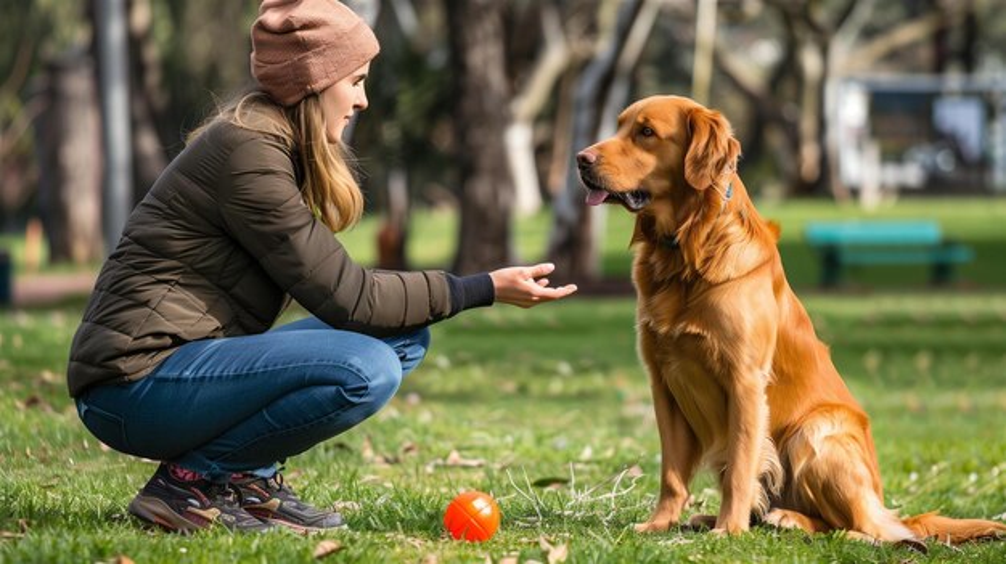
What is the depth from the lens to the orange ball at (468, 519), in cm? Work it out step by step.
Edge pixels: (443, 516), (501, 516)
Physical size across the view ~ 18.6 cm
Size in pixels = 501 - 443 = 58 px
Focal length ~ 2820 px
Distance = focal length * physical size / size in pixels = 2820 * 18.6 / 58 = 904.3 cm
